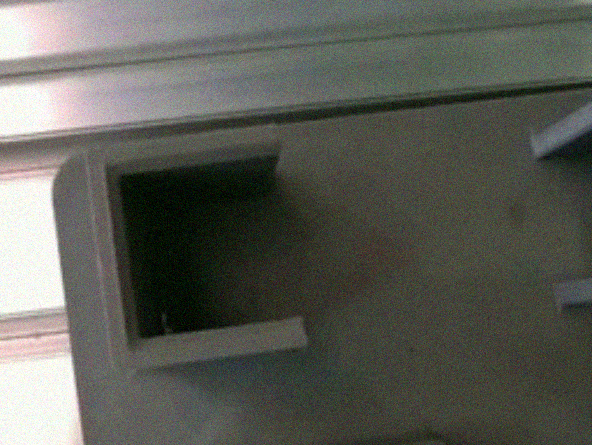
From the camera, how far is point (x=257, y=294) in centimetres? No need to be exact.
I'd estimate 16 centimetres.

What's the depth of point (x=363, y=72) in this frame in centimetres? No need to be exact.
About 18 centimetres.

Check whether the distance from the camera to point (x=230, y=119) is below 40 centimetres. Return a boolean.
true

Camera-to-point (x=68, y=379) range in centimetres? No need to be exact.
Maybe 16 centimetres.

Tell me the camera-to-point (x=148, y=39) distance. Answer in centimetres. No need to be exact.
That's 18 centimetres.

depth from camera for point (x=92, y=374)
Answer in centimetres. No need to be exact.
Point (x=92, y=374) sits about 16 centimetres away.

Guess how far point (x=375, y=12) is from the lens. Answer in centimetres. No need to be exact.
I'd say 18 centimetres.

